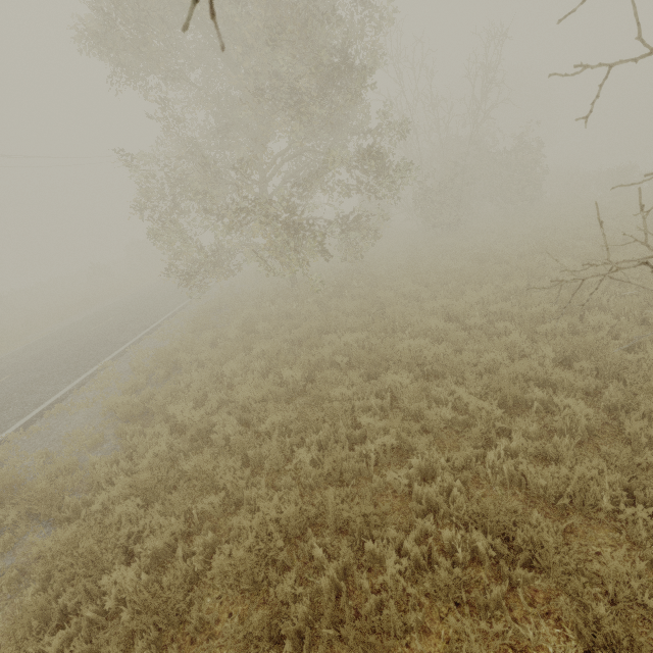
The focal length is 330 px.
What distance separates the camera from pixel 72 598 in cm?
407

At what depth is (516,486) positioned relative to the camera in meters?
4.43

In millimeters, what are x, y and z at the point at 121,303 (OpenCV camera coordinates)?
(-12845, -1441, 20500)

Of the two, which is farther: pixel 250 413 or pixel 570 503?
pixel 250 413

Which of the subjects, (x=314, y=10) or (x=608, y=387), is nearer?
(x=608, y=387)

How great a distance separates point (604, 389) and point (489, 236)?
1233 centimetres

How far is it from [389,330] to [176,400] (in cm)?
567

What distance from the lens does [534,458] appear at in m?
4.78

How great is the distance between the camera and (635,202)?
16.8m

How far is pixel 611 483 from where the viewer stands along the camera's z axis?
389 cm

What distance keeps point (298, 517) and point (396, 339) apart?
15.8 ft

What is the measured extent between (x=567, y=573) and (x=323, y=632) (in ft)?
8.39

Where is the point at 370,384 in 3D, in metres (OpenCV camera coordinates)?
(0.92, 1.19, 6.74)

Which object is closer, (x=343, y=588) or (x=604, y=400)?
(x=343, y=588)

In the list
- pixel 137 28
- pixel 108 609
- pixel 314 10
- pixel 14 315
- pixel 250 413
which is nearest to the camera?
pixel 108 609

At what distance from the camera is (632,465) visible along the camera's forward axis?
4016 millimetres

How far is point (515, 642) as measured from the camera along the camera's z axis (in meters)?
3.03

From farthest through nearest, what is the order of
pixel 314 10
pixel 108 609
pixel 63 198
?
1. pixel 63 198
2. pixel 314 10
3. pixel 108 609

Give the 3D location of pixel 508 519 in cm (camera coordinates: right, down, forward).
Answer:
(209, 221, 374)

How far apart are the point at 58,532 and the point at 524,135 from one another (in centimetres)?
2683

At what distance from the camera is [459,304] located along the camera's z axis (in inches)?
348

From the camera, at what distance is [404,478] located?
445 centimetres
